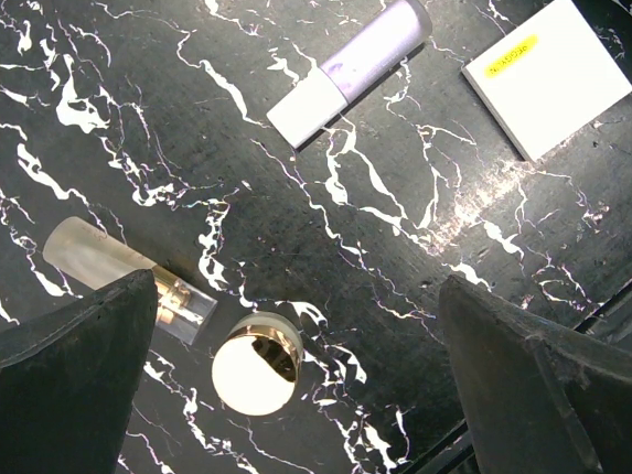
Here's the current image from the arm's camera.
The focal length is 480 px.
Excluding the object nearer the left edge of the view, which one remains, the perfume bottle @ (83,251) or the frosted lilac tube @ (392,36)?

The frosted lilac tube.

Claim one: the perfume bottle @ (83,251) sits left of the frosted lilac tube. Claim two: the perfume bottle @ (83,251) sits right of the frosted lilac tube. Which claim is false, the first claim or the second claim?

The second claim.

